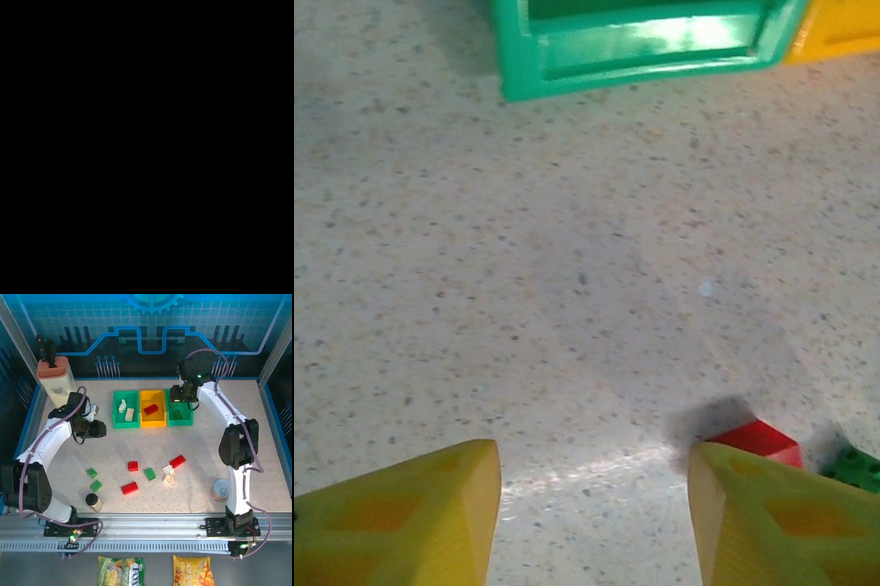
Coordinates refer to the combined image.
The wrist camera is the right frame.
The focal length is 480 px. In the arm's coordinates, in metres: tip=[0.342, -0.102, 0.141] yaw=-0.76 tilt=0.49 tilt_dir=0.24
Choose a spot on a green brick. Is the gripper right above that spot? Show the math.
Green brick: at (866, 474)
Going straight down, the gripper lands at: (518, 348)
Offset right in the picture ≈ 0.179 m
Offset up in the picture ≈ -0.072 m
Picture right, in the arm's axes = (cos(yaw), sin(yaw)) = (cos(-0.76), sin(-0.76)) = (0.725, -0.689)
Picture up, in the arm's axes = (-sin(yaw), cos(yaw)) = (0.689, 0.725)
Move = offset right × picture right + offset up × picture up = 0.179 × (0.725, -0.689) + (-0.072) × (0.689, 0.725) = (0.080, -0.176) m
Goal = tip + move = (0.342, -0.102) + (0.080, -0.176) = (0.422, -0.278) m
Distance to move = √(0.080² + (-0.176)²) = 0.193 m
Lined up (within 0.02 m)? 0.193 ≥ 0.02, so no
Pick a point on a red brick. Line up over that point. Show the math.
Red brick: at (757, 443)
Going straight down, the gripper lands at: (518, 348)
Offset right in the picture ≈ 0.113 m
Offset up in the picture ≈ -0.050 m
Picture right, in the arm's axes = (cos(yaw), sin(yaw)) = (cos(-0.76), sin(-0.76)) = (0.725, -0.689)
Picture up, in the arm's axes = (-sin(yaw), cos(yaw)) = (0.689, 0.725)
Move = offset right × picture right + offset up × picture up = 0.113 × (0.725, -0.689) + (-0.050) × (0.689, 0.725) = (0.047, -0.114) m
Goal = tip + move = (0.342, -0.102) + (0.047, -0.114) = (0.389, -0.216) m
Distance to move = √(0.047² + (-0.114)²) = 0.123 m
Lined up before the move (within 0.02 m)? 0.123 ≥ 0.02, so no
